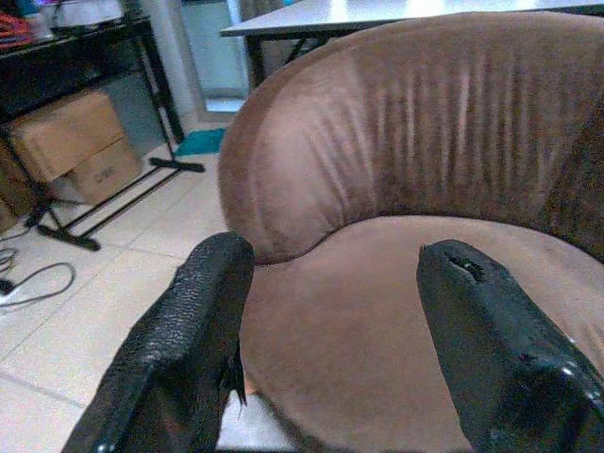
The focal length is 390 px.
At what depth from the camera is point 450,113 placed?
2.408ft

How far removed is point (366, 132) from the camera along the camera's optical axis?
0.767 meters

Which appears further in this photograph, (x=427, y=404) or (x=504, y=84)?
(x=504, y=84)

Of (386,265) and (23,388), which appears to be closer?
(386,265)

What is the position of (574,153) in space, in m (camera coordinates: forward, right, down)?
(0.658, 0.463, -0.124)

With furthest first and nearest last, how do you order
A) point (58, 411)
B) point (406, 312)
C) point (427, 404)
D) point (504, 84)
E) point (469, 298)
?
point (58, 411) → point (504, 84) → point (406, 312) → point (427, 404) → point (469, 298)

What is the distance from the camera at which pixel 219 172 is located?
0.697 meters

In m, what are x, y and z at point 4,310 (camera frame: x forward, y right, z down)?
(1.304, -1.026, 0.289)

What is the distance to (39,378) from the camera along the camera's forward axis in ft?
3.486

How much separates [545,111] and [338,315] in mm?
510

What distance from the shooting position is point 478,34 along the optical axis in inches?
28.28

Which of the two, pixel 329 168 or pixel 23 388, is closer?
pixel 329 168

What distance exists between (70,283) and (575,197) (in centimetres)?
151.7

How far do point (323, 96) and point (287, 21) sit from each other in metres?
0.421

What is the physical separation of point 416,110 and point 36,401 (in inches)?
46.49

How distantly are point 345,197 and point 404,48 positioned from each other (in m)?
0.312

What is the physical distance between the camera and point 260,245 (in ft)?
2.364

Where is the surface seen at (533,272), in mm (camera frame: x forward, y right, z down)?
(632, 378, 78)

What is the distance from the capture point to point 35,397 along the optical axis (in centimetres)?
101.5

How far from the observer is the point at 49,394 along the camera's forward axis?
1.019m

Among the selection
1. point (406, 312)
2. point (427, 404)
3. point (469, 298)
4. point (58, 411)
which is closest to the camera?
point (469, 298)

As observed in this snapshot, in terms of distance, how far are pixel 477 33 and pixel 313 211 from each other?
45.5 centimetres

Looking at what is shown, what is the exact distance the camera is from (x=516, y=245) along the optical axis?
70.4 centimetres
